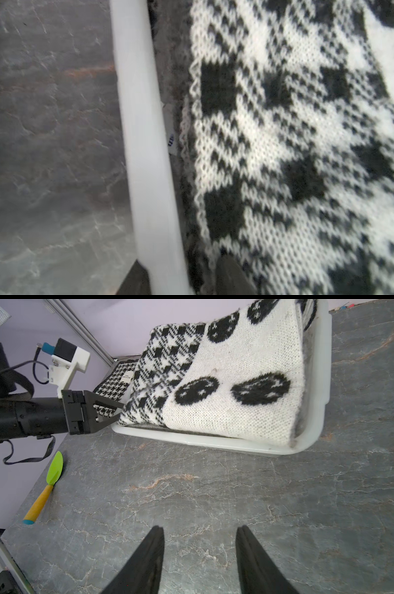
the scarf located at (309,116) horizontal side vs hand - right
the scarf located at (309,116) above/below tool axis (wrist cam) - 4 centimeters up
the scarf located at (309,116) approach depth from the jaw tips - 5 centimeters
